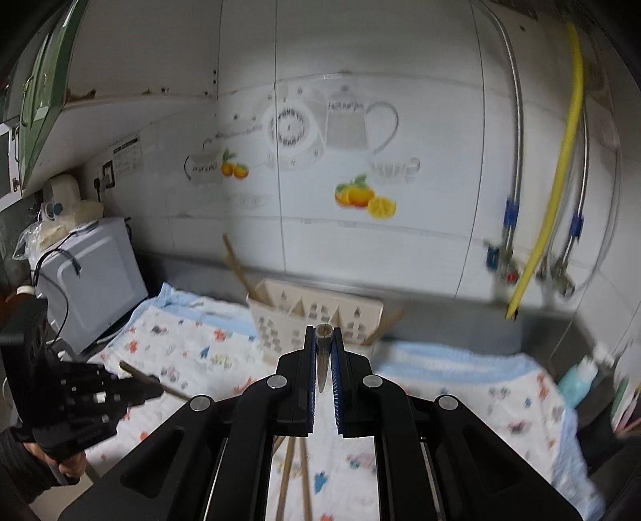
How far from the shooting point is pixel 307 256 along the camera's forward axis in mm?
460

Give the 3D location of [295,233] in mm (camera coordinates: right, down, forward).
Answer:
(-45, -71, 445)

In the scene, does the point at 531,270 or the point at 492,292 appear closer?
the point at 531,270

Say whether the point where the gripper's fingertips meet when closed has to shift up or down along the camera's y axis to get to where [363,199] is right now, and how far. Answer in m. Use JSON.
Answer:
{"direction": "up", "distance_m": 0.153}

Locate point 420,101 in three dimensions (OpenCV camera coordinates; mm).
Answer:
(146, -248, 274)

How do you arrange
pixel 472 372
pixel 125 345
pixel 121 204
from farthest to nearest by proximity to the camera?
pixel 121 204 → pixel 125 345 → pixel 472 372

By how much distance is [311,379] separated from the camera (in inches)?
3.28

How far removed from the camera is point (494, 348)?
1.295 ft

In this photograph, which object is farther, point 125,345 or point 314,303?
point 125,345

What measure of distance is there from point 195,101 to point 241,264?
374mm

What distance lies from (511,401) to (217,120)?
2.462 feet

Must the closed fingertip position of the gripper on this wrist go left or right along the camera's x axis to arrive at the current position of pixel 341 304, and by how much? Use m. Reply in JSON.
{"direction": "right", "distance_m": 0.031}

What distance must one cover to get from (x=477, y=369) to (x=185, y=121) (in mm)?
771

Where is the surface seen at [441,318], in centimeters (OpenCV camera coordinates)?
(22.1, 8.4, 40.4)

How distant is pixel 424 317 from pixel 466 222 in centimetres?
18.4

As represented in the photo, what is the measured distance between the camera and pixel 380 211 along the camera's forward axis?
1.241 ft

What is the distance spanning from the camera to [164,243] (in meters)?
0.578

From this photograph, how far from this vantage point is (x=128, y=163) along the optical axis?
0.487 m

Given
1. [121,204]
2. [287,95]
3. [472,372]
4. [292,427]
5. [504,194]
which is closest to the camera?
[292,427]

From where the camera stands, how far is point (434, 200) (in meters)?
0.341

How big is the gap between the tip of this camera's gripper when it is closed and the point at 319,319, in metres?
0.270

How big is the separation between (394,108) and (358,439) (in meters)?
0.483

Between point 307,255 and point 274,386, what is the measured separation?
38.9cm

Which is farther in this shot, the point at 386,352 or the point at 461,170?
the point at 386,352

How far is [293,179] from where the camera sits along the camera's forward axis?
0.396 m

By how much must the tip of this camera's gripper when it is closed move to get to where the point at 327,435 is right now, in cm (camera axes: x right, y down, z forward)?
(1.0, 19.9, 17.1)

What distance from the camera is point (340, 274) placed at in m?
0.457
